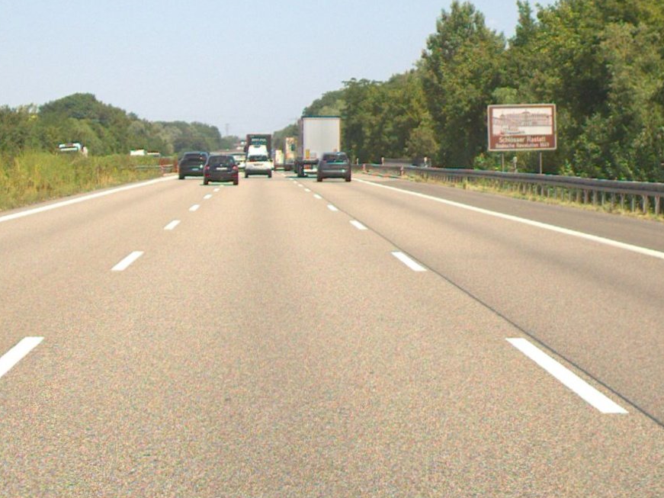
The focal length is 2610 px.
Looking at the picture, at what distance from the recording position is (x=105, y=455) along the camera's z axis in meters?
12.8

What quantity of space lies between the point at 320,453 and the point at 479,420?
1.79 m

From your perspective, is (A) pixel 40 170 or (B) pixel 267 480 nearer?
(B) pixel 267 480

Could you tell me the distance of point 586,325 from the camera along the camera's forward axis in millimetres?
22343

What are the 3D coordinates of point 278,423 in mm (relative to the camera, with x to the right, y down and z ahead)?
(-295, 950, 14356)

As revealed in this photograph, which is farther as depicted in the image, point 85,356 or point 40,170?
point 40,170

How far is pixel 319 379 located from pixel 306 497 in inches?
222

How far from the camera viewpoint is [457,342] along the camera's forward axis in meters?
20.3

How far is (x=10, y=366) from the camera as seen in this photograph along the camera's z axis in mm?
17647

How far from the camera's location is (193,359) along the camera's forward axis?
18.6 meters

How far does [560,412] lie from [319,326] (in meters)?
7.09

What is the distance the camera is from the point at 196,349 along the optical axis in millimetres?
19547

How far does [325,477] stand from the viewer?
12.1 metres

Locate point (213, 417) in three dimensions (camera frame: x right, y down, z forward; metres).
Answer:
(-0.67, 0.94, 14.75)

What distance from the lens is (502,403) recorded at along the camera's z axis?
611 inches

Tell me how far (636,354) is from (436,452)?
6498 mm

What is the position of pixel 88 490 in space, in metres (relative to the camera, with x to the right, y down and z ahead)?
(-1.09, 1.07, 11.67)

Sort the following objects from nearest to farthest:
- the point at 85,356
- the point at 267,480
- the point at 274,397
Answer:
the point at 267,480, the point at 274,397, the point at 85,356

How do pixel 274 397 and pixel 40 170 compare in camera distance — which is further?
pixel 40 170

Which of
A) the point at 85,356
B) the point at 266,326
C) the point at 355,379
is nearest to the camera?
the point at 355,379

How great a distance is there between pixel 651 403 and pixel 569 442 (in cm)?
218

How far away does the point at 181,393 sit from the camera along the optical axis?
1601 centimetres

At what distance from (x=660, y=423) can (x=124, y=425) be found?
9.67 feet
